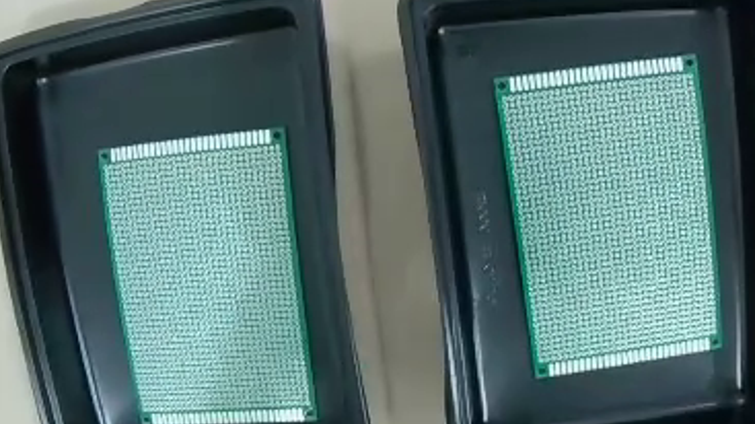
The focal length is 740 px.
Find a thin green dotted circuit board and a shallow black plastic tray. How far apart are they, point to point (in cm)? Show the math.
Thin green dotted circuit board: pixel (607, 159), depth ≈ 27.6 cm
Shallow black plastic tray: pixel (626, 422), depth ≈ 30.0 cm
Offset in the image plane ≈ 10.6 cm
Depth offset = 30.0 - 27.6 = 2.4 cm
Total distance = √(offset in the image plane² + depth offset²) = √(10.6² + 2.4²) = 10.9 cm
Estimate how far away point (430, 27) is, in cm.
24.7
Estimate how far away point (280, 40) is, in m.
0.263
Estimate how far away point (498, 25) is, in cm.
26.4
